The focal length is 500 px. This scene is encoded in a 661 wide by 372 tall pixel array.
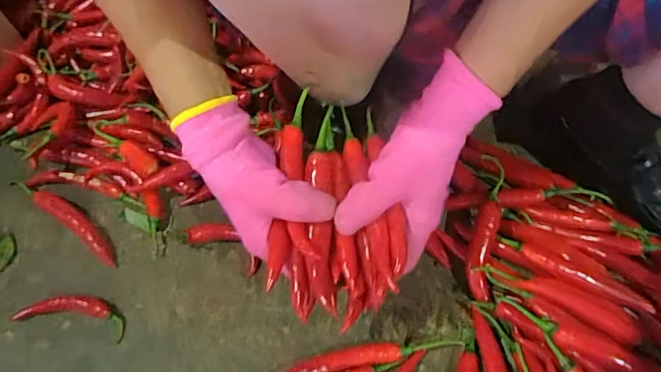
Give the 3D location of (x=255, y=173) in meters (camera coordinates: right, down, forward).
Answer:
(-0.055, -0.008, 0.376)

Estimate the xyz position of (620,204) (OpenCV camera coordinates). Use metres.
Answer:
(0.306, 0.020, 0.515)

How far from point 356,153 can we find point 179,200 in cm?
24.9

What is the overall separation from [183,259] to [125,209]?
9.3 cm

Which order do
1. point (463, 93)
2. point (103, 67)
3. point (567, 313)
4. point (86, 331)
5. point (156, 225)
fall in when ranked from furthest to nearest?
1. point (103, 67)
2. point (156, 225)
3. point (86, 331)
4. point (567, 313)
5. point (463, 93)

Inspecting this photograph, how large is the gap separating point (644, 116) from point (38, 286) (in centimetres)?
62.0

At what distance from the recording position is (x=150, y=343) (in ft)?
1.60

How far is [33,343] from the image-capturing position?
48.8 centimetres

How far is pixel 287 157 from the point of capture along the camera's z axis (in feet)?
1.35

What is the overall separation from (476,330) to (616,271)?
14.5cm

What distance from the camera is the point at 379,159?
365 millimetres

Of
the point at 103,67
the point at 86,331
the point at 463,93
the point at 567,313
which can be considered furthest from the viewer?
the point at 103,67

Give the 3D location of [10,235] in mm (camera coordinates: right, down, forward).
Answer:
(-342, 55, 551)

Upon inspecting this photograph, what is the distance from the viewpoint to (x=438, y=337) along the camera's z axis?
18.79 inches

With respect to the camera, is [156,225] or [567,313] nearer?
[567,313]

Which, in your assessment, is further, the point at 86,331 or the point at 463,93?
the point at 86,331

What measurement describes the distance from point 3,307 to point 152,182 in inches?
7.41

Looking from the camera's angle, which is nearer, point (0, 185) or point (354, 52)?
point (354, 52)

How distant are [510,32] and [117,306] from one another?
433 millimetres

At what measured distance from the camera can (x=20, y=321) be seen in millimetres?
498

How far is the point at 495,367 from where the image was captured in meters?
0.44

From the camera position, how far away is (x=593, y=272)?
1.522 feet

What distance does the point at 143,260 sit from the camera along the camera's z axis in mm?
533
